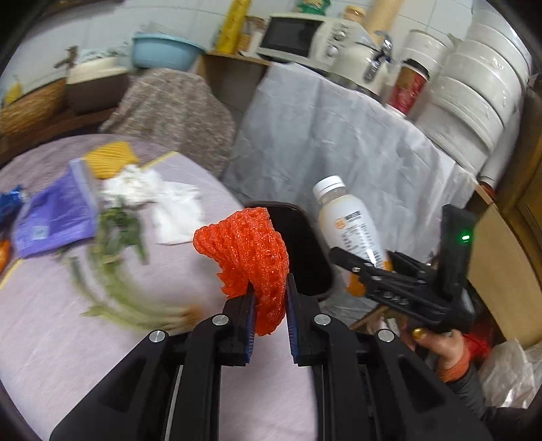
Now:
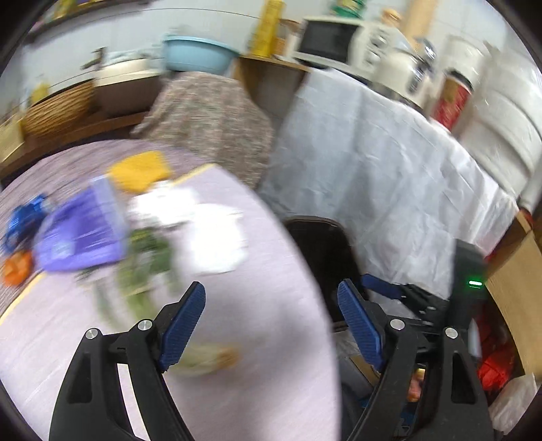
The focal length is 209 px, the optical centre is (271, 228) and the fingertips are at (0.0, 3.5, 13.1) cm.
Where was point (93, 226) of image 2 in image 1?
[68, 208]
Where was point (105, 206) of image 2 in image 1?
[80, 186]
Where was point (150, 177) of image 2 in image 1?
[119, 164]
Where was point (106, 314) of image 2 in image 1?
[81, 287]
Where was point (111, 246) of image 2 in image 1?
[85, 223]
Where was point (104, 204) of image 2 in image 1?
[80, 184]
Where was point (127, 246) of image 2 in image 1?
[99, 223]
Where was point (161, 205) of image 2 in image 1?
[130, 185]
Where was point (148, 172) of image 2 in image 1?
[117, 160]
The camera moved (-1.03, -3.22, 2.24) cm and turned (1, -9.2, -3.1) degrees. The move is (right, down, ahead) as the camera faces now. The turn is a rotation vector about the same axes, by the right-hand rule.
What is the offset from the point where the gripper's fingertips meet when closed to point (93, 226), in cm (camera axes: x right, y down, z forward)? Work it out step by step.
In image 1: (68, 208)
Lens distortion: too large to triangulate
Estimated depth ≈ 17.1 cm
Right of the camera ≈ -20.0 cm
Down from the camera ≈ -0.2 cm
From the fingertips = (right, down, depth) − fingertips = (-20.0, -0.2, 17.1) − (0.0, 3.5, 13.1) = (-20.0, -3.7, 4.0) cm
Is that point where the fingertips would close? no
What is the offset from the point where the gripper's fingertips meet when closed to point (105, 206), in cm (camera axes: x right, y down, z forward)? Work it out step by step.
In image 1: (80, 186)
Lens distortion: too large to triangulate
Estimated depth ≈ 17.2 cm
Right of the camera ≈ -18.0 cm
Down from the camera ≈ -2.4 cm
From the fingertips = (right, down, depth) − fingertips = (-18.0, -2.4, 17.2) − (0.0, 3.5, 13.1) = (-18.0, -5.9, 4.1) cm
Is that point where the fingertips would close? no
